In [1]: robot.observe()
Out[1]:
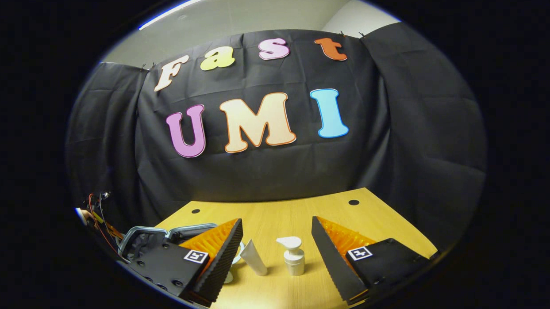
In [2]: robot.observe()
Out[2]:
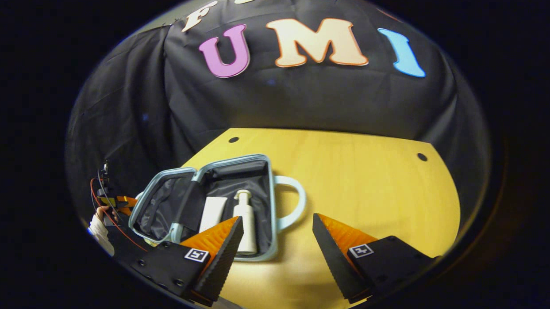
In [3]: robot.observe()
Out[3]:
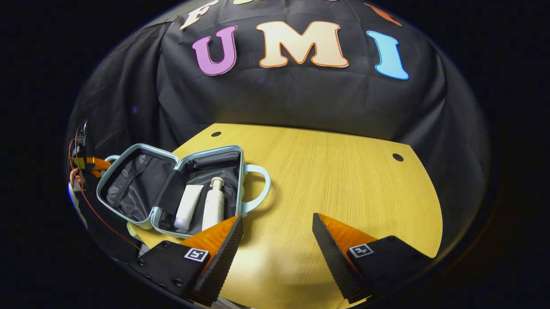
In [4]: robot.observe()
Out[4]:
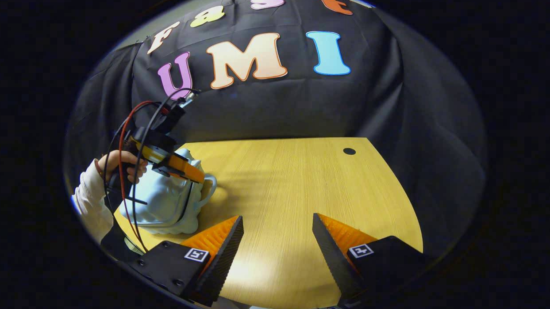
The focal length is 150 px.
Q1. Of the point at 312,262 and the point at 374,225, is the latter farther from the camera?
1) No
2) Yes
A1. 2)

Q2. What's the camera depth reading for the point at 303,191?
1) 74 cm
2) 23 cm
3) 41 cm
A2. 3)

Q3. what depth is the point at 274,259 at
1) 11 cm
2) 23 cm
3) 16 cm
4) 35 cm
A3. 2)

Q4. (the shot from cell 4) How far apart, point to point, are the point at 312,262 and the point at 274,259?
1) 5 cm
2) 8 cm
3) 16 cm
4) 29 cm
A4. 2)

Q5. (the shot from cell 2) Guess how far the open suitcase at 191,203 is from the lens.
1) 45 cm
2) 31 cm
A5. 2)

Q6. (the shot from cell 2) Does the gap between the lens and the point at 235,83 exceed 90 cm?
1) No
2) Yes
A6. 1)

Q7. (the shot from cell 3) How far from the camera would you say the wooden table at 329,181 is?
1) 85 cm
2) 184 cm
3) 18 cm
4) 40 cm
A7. 4)

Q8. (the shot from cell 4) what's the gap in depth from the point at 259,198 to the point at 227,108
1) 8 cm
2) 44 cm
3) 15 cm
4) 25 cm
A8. 4)

